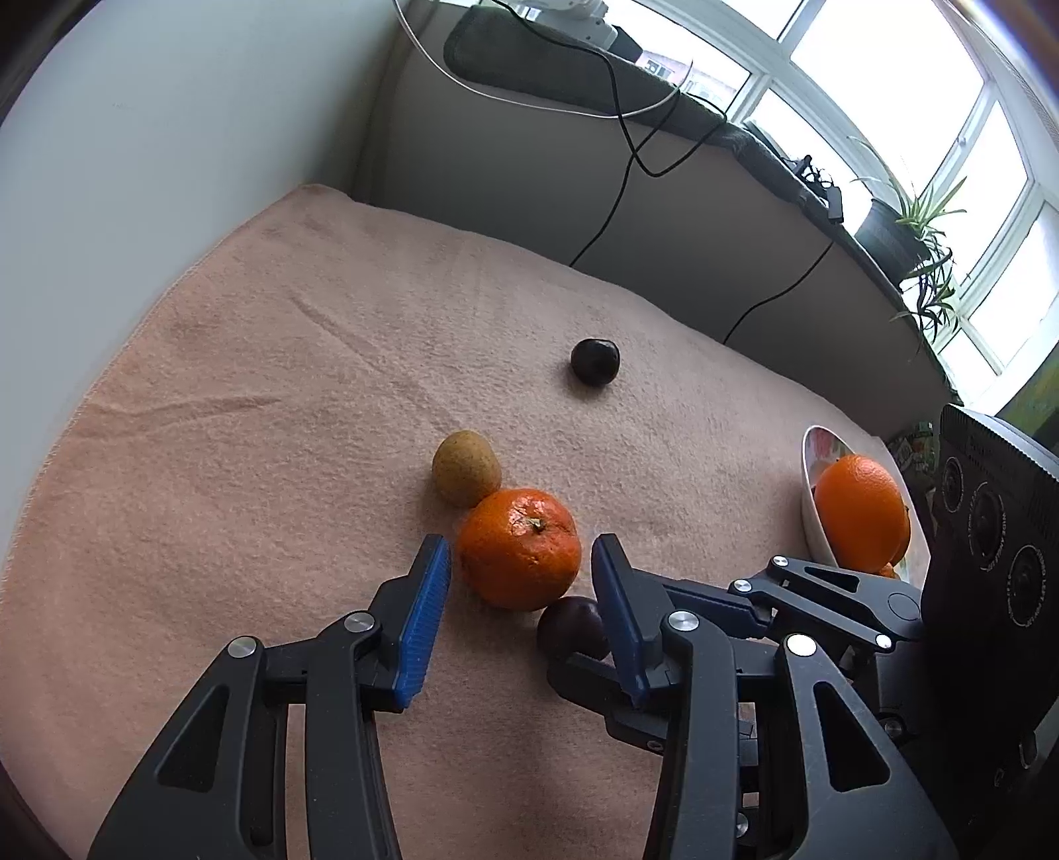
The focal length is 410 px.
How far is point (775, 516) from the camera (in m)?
0.224
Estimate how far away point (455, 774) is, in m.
0.090
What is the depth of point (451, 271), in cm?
23.5
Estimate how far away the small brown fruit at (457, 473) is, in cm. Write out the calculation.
Real span ≈ 2.4 cm
Edge pixels: (435, 489), (492, 449)
Span in the image = √((492 - 435)² + (489 - 449)²) = 70 px
Distance from the camera = focal length × real span / span in the image = 410 × 2.4 / 70 = 14.1 cm
